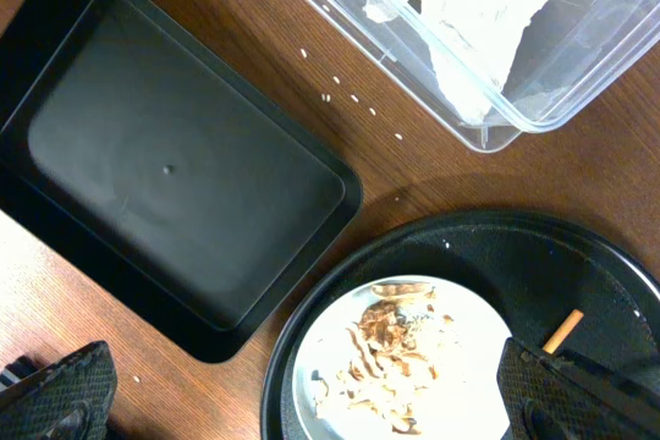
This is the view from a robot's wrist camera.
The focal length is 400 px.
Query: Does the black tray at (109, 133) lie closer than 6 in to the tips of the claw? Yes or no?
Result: No.
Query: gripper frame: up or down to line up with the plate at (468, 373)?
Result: Down.
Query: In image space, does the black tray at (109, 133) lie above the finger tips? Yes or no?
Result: Yes.
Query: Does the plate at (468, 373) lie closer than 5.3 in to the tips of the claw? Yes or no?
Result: No.
